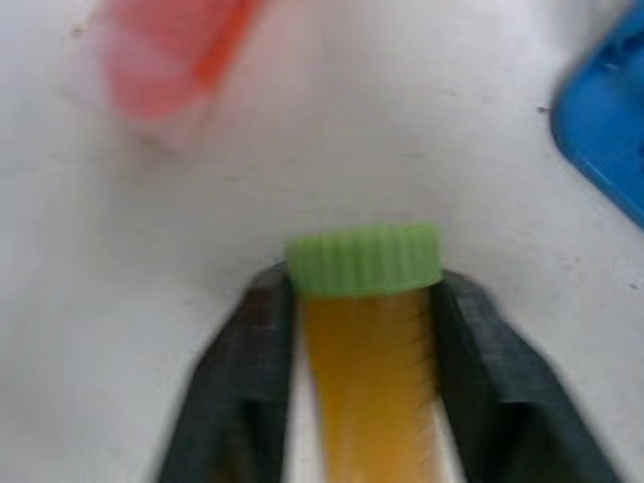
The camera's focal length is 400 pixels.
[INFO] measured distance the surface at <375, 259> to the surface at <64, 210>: 8.2 cm
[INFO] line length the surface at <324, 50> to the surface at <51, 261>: 9.1 cm
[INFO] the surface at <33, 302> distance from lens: 10.4 cm
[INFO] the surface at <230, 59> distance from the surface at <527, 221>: 9.0 cm
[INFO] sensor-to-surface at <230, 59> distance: 10.4 cm
